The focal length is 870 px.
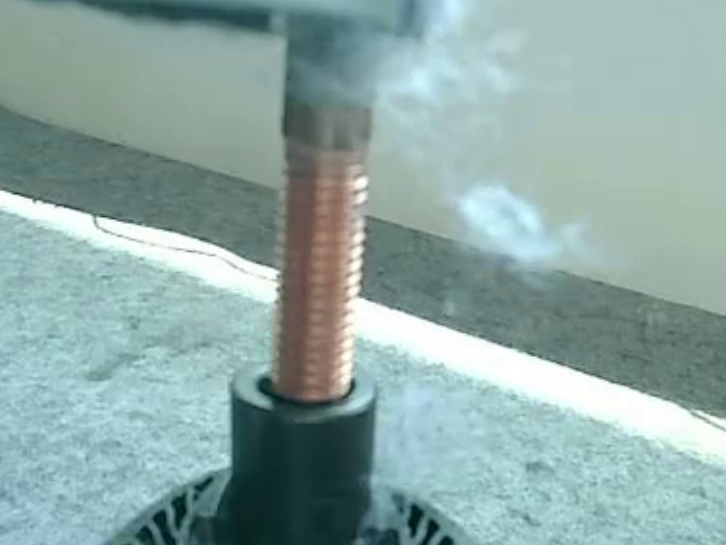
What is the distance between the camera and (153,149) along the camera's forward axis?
641mm

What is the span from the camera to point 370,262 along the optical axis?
0.495m

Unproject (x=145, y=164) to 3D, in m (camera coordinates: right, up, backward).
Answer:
(-0.152, 0.075, -0.612)

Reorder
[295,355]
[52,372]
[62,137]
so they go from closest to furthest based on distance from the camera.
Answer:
1. [295,355]
2. [52,372]
3. [62,137]

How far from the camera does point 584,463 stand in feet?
1.131

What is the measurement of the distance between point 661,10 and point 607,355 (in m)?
0.168

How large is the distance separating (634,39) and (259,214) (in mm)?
239

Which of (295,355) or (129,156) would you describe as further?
(129,156)

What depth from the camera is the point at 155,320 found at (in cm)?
42.4

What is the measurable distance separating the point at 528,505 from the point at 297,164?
10.00 inches

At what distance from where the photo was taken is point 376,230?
538 millimetres

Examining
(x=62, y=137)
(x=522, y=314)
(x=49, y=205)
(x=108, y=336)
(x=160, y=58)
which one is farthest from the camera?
(x=62, y=137)

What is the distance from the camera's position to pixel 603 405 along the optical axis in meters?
0.381

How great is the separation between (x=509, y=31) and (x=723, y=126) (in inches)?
4.73

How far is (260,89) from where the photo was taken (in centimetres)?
57.4

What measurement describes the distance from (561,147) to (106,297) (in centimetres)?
25.6

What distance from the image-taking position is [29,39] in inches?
26.38

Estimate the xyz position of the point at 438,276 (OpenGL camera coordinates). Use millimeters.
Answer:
(42, -2, -484)

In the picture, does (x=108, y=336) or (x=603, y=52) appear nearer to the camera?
(x=108, y=336)

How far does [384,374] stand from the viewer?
0.393m

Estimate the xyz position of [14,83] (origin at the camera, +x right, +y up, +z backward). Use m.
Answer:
(-0.276, 0.149, -0.698)

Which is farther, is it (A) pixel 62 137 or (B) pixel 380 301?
(A) pixel 62 137

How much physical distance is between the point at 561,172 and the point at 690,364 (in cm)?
13.1
